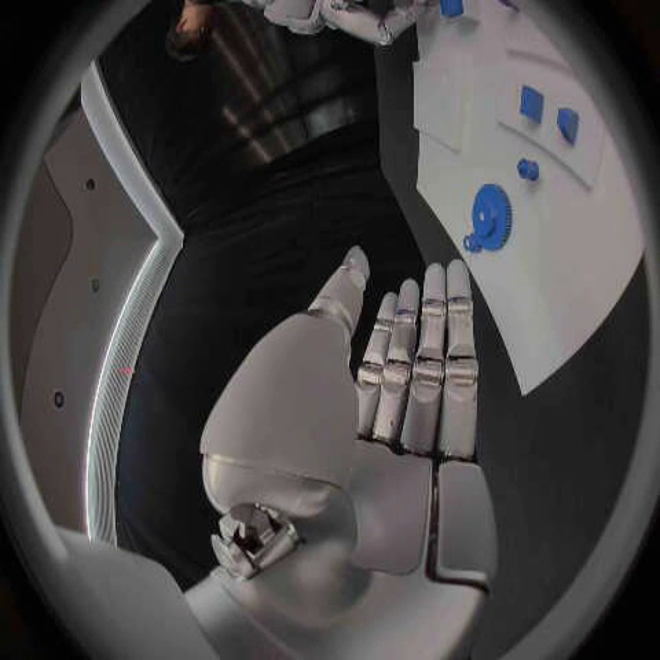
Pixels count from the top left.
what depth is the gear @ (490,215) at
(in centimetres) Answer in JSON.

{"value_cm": 13.4}

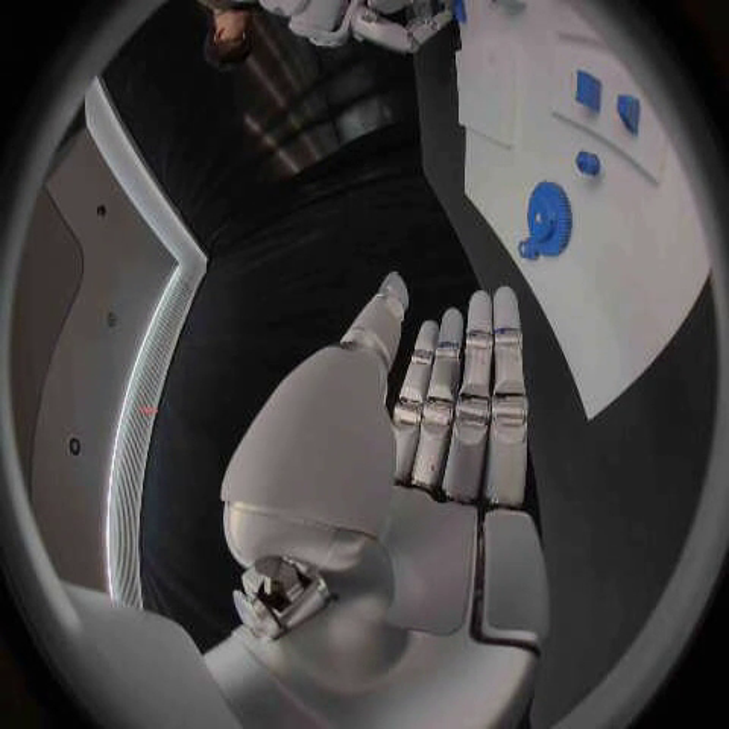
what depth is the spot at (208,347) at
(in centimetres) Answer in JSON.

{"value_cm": 109.5}

